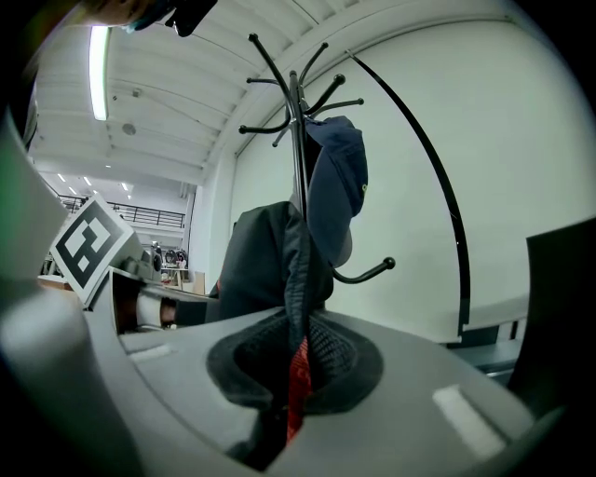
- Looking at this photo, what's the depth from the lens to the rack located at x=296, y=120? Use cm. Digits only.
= 23.8
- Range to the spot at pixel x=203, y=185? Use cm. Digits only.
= 235.2
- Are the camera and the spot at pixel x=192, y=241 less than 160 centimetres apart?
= no
